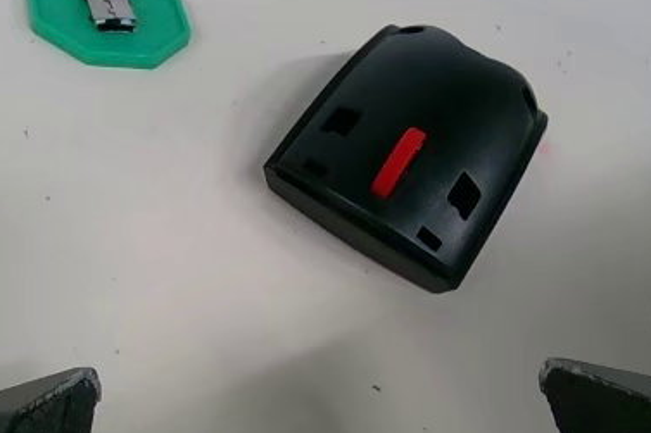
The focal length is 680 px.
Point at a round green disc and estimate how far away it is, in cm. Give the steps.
Location: (56, 4)
Edge pixels: (27, 7), (187, 22)
Size in the image = √((187 - 27)² + (22 - 7)²) = 161 px
Real size ≈ 4.4 cm
Distance from the camera = focal length × real size / size in the image = 680 × 4.4 / 161 = 18.6 cm
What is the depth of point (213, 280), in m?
0.158
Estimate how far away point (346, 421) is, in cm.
14.7
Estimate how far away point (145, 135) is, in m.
0.175
